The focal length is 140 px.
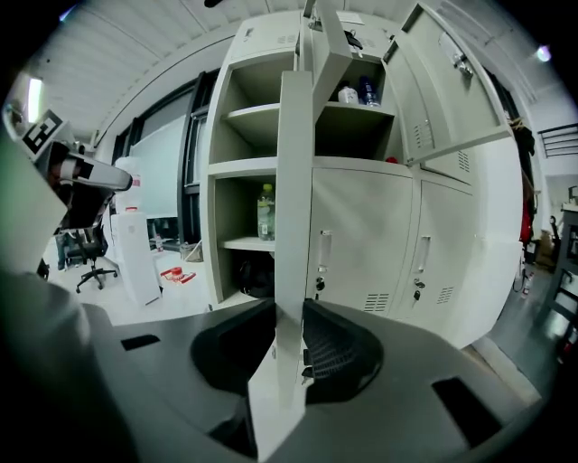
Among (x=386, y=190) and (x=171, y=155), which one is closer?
(x=386, y=190)

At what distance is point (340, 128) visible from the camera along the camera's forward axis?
0.454m

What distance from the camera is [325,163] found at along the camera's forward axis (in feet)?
0.959

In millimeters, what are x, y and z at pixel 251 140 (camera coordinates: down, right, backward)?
(-432, -179, -553)

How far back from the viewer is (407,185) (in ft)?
0.880

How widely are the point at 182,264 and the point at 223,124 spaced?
115.2 centimetres

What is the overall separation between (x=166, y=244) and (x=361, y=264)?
2.004 m

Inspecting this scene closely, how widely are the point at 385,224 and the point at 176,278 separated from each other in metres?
0.954

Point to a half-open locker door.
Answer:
(295, 208)

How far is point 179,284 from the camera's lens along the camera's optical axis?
583mm

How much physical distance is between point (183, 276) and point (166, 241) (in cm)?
133.8

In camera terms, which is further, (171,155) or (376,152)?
(171,155)

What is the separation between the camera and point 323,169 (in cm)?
29.5

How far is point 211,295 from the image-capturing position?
1.338ft

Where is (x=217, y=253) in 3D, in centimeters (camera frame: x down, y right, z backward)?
(6.4, -23.3, -40.6)

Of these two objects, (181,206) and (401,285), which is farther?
(181,206)

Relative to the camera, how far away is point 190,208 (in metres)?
1.233

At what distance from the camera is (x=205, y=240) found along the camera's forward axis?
37.4 cm
